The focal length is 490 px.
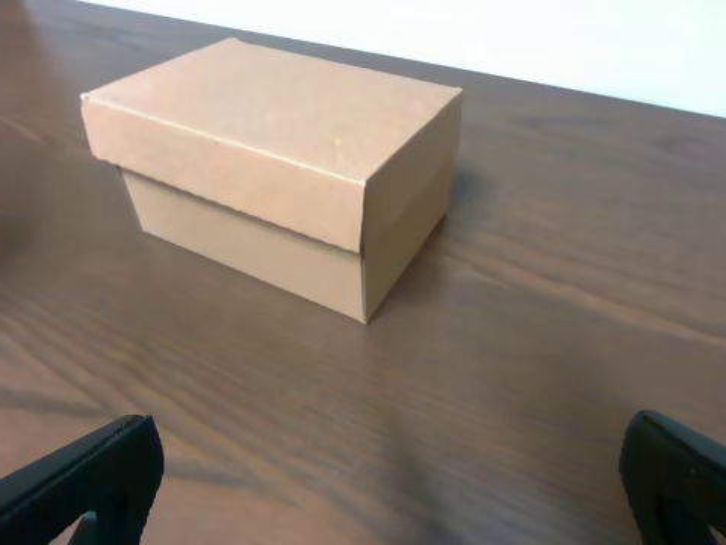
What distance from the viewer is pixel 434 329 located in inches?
11.75

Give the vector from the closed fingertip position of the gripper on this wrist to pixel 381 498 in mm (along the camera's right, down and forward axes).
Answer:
(5, 70, 131)

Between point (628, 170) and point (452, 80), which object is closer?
point (628, 170)

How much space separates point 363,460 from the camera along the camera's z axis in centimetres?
24.0

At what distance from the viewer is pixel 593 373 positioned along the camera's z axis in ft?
0.90

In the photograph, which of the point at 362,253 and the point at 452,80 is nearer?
the point at 362,253

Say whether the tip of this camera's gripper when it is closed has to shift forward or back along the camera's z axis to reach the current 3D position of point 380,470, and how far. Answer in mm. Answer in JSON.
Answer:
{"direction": "forward", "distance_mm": 141}

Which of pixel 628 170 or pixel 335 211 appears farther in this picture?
pixel 628 170

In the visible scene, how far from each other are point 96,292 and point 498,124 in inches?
15.16

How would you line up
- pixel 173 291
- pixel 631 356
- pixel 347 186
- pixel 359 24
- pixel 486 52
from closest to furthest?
pixel 347 186 → pixel 631 356 → pixel 173 291 → pixel 486 52 → pixel 359 24

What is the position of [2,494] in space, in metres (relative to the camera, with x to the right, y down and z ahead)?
(-0.046, 0.029, 0.065)

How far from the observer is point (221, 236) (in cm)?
32.0

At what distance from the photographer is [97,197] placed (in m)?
0.40

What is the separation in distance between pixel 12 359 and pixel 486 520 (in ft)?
0.89

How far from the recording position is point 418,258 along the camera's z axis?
1.135 feet

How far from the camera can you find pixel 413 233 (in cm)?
32.1

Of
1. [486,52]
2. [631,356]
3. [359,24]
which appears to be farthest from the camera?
[359,24]

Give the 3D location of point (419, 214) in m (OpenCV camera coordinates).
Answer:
(0.037, -0.038, 0.320)

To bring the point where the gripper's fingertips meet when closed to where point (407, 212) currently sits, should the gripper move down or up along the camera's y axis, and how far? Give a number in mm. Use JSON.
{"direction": "up", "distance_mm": 71}

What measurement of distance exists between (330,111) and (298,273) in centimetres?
9.8

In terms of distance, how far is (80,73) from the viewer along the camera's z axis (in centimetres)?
59.3

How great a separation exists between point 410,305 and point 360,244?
7.9 centimetres

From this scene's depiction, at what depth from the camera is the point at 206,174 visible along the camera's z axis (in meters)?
0.28

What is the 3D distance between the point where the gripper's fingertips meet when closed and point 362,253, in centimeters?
17.3

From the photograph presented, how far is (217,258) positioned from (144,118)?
10.1cm

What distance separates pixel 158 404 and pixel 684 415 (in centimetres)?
28.0

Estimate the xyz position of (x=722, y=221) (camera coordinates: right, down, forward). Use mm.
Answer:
(282, -40, 369)
